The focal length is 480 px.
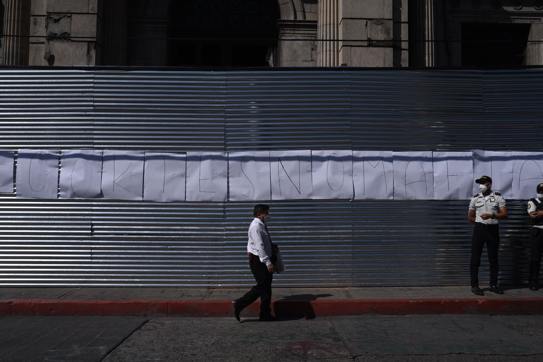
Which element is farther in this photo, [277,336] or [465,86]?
[465,86]

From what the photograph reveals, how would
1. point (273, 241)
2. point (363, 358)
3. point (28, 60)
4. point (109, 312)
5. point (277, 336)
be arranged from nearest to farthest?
point (363, 358) < point (277, 336) < point (109, 312) < point (273, 241) < point (28, 60)

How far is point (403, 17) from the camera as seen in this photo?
12070mm

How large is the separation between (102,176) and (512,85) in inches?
294

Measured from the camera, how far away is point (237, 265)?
8.30m

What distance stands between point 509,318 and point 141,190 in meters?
6.13

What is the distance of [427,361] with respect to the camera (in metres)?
4.83

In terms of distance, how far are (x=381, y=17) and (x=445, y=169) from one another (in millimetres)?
5085

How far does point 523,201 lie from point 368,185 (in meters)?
2.80

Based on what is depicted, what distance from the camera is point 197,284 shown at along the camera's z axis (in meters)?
8.25

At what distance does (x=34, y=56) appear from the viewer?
12.0 m

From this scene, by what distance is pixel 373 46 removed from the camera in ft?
38.9

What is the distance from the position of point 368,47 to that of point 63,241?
8164 millimetres

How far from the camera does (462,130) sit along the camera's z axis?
8.68 metres

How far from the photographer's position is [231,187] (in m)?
8.43

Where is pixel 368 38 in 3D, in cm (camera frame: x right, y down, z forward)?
(237, -346, 1181)

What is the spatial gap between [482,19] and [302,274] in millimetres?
9895

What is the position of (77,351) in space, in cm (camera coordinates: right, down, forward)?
(-205, 180, 514)

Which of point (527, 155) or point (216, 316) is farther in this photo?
point (527, 155)

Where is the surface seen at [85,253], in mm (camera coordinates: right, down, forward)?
(-3182, 1239, 8289)

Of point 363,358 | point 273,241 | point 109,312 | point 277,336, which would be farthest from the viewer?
point 273,241

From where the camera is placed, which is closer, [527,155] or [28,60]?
[527,155]

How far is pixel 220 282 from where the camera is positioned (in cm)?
824
